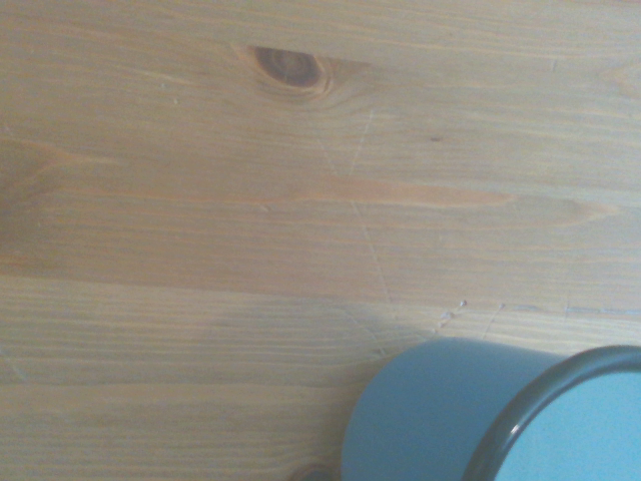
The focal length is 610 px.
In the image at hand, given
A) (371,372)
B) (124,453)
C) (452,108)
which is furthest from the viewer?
(452,108)

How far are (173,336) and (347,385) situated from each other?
0.063m

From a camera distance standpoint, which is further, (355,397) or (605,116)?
(605,116)

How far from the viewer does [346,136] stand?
233 millimetres

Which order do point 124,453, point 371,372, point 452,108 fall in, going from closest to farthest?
point 124,453, point 371,372, point 452,108

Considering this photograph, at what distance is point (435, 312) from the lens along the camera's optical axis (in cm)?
22.7

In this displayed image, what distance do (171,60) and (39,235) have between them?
0.079 metres

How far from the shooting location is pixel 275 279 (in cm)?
21.8

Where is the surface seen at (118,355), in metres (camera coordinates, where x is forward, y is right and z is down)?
(0.203, -0.067, 0.038)

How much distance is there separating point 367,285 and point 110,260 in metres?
0.091

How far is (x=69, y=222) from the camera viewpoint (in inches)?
8.18

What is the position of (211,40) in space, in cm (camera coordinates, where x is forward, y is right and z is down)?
(22.9, -4.1, -7.5)

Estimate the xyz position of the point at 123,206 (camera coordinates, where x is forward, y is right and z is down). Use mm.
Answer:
(212, -69, -12)

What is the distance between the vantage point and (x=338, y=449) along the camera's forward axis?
211mm

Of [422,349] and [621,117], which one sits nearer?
[422,349]

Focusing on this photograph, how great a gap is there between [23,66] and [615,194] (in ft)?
0.764

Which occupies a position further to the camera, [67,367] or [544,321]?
[544,321]

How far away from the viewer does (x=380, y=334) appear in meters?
0.221

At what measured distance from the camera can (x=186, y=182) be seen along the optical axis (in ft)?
0.715

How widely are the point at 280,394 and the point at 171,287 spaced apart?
5.3cm

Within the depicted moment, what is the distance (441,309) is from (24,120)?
0.535 ft

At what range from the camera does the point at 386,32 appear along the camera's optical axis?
0.245m

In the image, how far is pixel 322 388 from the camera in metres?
0.214
